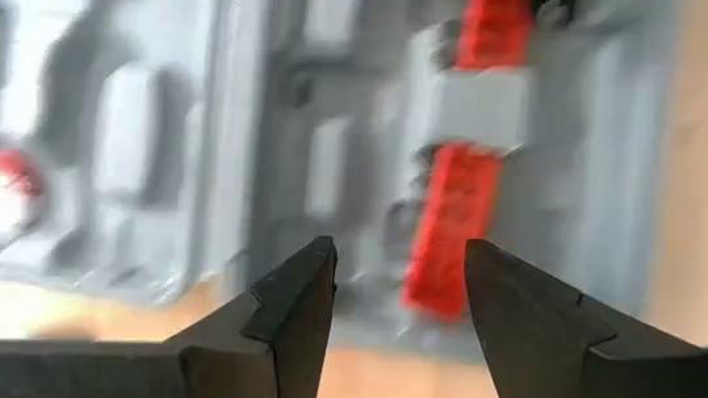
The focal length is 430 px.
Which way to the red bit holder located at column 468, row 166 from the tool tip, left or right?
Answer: Right.
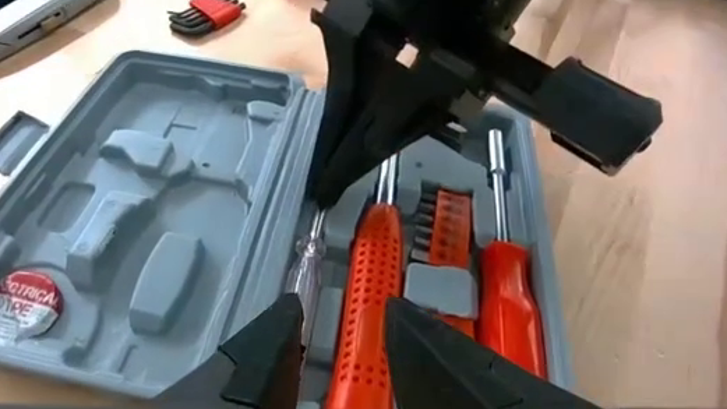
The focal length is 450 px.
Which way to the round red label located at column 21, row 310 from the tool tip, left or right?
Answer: Left.
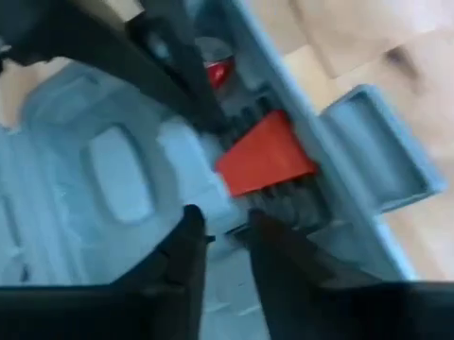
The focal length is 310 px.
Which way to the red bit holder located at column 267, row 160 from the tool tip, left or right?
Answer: Right.
